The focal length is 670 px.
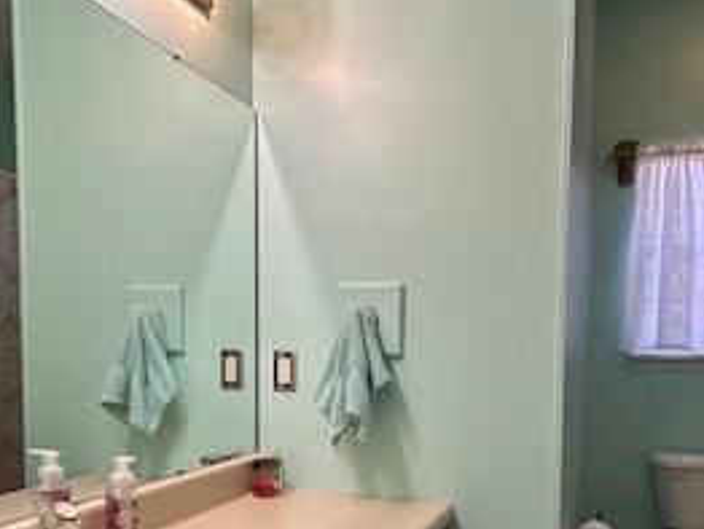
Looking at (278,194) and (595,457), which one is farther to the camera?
(595,457)

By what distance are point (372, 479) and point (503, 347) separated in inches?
18.0

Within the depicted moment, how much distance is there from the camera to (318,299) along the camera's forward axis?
1.69 m

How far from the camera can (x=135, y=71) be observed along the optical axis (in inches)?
58.8

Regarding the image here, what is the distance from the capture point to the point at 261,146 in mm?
1794

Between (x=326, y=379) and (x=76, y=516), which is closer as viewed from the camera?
(x=76, y=516)

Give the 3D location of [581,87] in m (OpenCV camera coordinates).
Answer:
(0.64, -0.46, 1.96)

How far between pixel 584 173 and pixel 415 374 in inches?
38.3

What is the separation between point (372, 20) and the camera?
1.73m

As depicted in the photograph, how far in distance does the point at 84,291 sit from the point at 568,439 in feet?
3.98

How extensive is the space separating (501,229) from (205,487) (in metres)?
0.89

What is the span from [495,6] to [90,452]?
129cm

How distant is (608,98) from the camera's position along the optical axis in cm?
292

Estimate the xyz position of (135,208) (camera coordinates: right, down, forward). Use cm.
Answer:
(-45, -10, 148)

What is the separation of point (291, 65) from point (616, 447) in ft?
6.57

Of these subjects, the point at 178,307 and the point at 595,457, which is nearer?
the point at 178,307

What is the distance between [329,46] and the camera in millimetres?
1771

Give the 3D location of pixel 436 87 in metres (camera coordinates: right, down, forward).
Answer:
(0.20, -0.39, 1.65)

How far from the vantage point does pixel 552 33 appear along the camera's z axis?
157cm

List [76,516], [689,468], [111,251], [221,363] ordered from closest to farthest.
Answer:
[76,516] < [111,251] < [221,363] < [689,468]

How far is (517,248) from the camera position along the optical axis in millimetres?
1535

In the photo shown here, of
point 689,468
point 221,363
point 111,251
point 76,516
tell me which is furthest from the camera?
point 689,468

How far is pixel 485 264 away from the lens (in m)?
1.56
